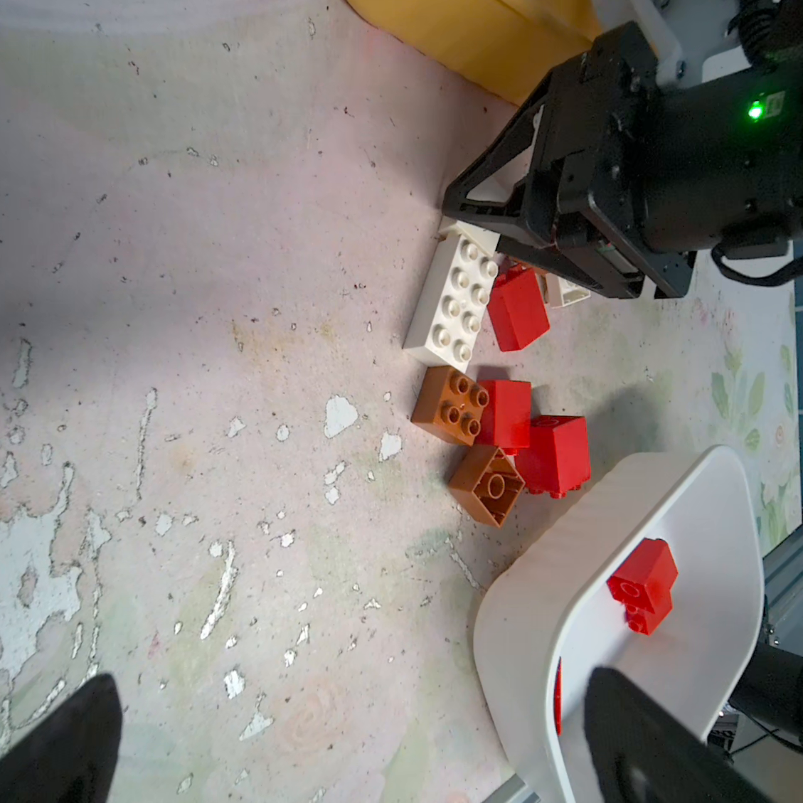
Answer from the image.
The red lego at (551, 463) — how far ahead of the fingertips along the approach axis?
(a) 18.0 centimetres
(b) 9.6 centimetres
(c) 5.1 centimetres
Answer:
a
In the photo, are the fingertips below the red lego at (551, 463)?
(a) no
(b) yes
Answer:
b
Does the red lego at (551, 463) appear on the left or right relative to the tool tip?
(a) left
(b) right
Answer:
b
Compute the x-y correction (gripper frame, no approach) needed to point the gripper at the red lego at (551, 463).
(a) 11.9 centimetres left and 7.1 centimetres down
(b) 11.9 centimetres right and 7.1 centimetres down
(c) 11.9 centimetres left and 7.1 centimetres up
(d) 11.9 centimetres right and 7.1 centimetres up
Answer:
b
